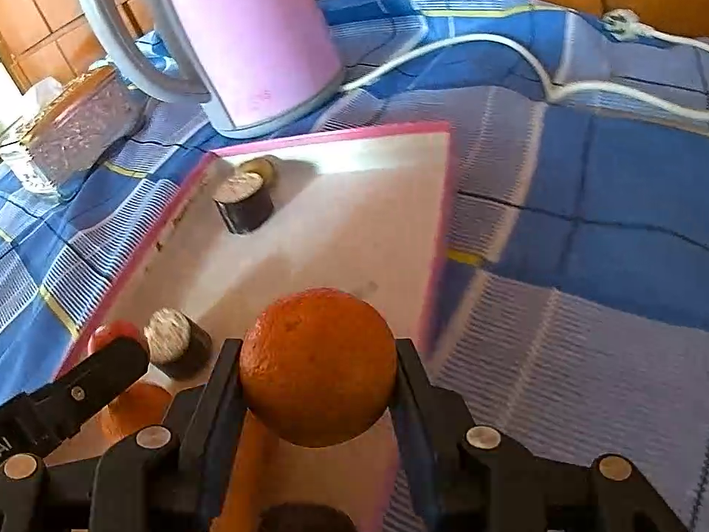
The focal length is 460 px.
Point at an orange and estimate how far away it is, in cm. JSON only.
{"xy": [320, 352], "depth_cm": 9.6}
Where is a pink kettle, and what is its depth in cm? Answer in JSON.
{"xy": [238, 18], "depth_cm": 33.5}
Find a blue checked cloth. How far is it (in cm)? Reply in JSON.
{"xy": [697, 301], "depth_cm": 15.8}
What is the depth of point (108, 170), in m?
0.499
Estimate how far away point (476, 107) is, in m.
0.308
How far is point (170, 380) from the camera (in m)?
0.226
